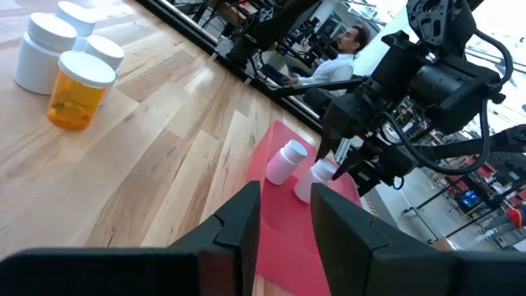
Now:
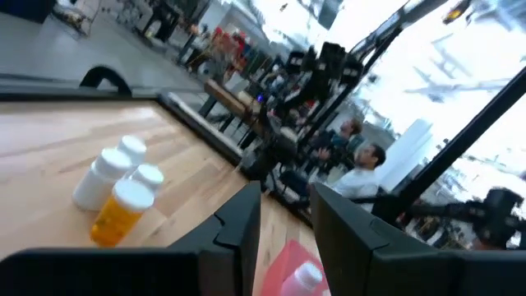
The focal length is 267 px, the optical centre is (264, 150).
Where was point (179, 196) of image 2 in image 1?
[150, 82]
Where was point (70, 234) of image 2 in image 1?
[24, 119]
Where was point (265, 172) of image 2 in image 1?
[245, 59]
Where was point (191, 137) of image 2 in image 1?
[154, 20]
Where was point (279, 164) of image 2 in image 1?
[259, 50]
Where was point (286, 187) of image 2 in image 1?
[267, 78]
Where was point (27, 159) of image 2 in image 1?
out of view
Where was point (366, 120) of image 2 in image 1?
[351, 8]
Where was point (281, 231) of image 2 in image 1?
[264, 117]
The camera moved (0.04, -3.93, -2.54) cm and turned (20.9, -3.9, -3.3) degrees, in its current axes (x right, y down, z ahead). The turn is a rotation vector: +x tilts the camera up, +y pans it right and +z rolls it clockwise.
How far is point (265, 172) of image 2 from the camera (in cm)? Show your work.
Same point in image 1: (245, 59)
Lens distortion: small
With the camera's turn undone = (245, 59) rotated by (-20.9, 3.9, 3.3) degrees = (266, 159)
Parallax in y = 159 − 172 = -13 px
Pixels from centre = 159 − 150 = 9 px
Depth = (focal length × move down − pixels from centre × move ahead) ÷ parallax = (267 × (-3.93) − 9 × (-2.54)) ÷ (-13) = (-1049.31 − (-22.86)) ÷ (-13) = -1026.45 ÷ (-13) = 79.0 cm
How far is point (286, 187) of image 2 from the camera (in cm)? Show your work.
Same point in image 1: (267, 78)
Lens distortion: small
With the camera's turn undone = (267, 78) rotated by (-20.9, 3.9, 3.3) degrees = (286, 178)
Parallax in y = 178 − 187 = -9 px, too small to triangulate
Depth by eye ≈ 83.1 cm
